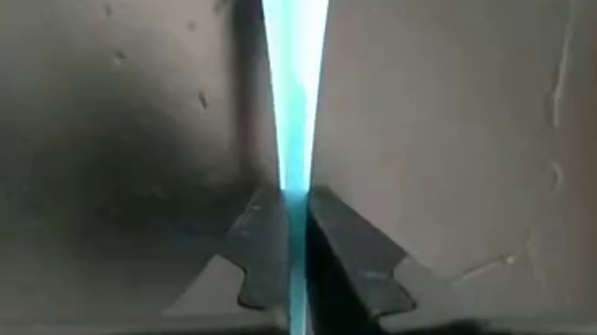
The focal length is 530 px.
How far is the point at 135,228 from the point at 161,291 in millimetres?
17

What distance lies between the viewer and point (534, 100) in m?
0.158

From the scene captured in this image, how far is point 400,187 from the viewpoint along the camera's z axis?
0.147m

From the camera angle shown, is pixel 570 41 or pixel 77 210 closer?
pixel 77 210

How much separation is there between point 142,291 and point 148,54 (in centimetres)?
5.7

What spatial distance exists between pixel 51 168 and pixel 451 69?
10.7 cm

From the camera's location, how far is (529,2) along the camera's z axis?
154 mm

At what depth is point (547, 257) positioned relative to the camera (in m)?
0.165

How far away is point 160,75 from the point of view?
124mm

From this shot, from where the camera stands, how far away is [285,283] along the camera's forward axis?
0.069 metres

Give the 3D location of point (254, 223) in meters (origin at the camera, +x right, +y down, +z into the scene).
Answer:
(-0.007, 0.009, 0.087)

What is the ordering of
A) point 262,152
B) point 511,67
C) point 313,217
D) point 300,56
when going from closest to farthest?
point 313,217
point 300,56
point 262,152
point 511,67

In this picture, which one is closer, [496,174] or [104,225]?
[104,225]

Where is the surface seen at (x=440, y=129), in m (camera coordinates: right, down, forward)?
(0.038, -0.011, 0.149)

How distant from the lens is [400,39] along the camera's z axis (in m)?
0.143

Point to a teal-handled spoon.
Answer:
[293, 33]

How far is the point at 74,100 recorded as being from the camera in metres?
0.119
